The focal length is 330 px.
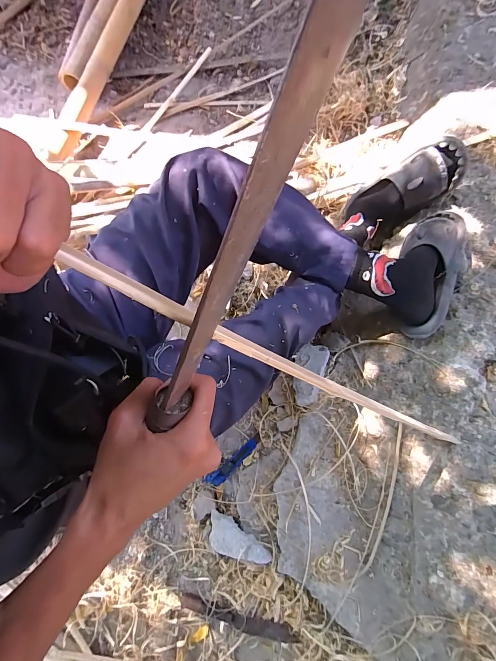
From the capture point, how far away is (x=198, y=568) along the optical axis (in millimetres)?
695

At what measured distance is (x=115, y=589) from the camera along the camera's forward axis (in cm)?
69.9

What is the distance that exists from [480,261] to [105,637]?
3.839ft

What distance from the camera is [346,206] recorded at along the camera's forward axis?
938 mm

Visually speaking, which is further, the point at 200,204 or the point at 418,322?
the point at 418,322

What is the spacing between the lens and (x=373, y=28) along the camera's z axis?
3.739 ft

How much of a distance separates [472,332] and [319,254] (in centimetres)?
37.1

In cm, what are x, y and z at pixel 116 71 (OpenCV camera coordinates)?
(-48.6, -94.8, 123.2)

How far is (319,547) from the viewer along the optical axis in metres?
0.636

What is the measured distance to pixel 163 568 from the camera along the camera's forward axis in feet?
2.311

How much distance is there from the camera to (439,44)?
0.991m

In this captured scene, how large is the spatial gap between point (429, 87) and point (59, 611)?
132.7cm

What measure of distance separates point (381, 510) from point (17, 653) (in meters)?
0.609

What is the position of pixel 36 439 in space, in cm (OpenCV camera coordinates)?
(-19.3, 10.1, 29.3)

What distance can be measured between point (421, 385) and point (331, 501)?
305 millimetres

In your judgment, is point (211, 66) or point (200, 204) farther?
point (211, 66)

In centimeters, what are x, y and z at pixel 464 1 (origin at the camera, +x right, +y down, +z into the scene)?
(61.8, -94.1, 98.8)

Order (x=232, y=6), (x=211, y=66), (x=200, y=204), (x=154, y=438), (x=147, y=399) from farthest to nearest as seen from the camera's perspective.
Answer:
(x=232, y=6), (x=211, y=66), (x=200, y=204), (x=147, y=399), (x=154, y=438)

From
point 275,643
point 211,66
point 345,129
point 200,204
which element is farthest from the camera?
point 211,66

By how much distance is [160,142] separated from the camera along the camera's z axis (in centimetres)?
105.4

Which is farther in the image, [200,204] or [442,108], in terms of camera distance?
[442,108]

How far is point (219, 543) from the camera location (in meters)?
0.673

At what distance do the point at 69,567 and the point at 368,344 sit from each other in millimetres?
686
